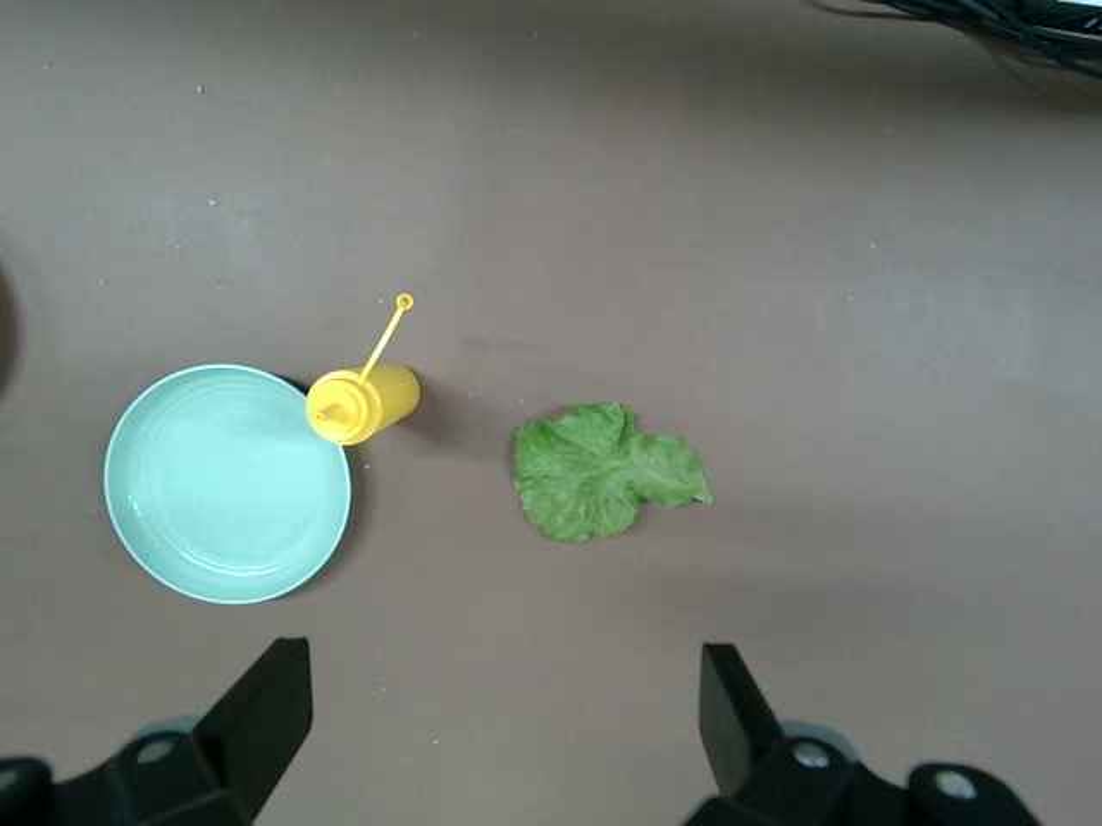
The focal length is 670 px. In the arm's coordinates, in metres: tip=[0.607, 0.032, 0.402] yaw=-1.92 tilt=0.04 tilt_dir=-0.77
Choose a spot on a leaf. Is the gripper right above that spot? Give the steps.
Leaf: pixel (588, 472)
Going straight down, the gripper lands at: (529, 451)
Gap right in the picture ~ 0.048 m
Gap up in the picture ~ -0.019 m
Picture right, in the arm's axes = (cos(yaw), sin(yaw)) = (cos(-1.92), sin(-1.92)) = (-0.342, -0.940)
Picture up, in the arm's axes = (-sin(yaw), cos(yaw)) = (0.940, -0.342)
Move = gap right * picture right + gap up * picture up = 0.048 * (-0.342, -0.940) + (-0.019) * (0.940, -0.342) = (-0.034, -0.039) m
New position = tip + move = (0.607, 0.032) + (-0.034, -0.039) = (0.573, -0.007) m
Length of the move = sqrt((-0.034)**2 + (-0.039)**2) = 0.052 m
Lined up (within 0.02 m)? 0.052 >= 0.02, so no
